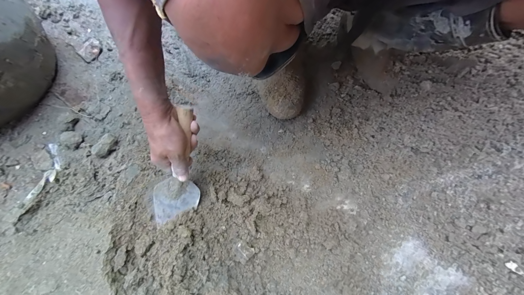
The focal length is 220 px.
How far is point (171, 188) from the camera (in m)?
0.399
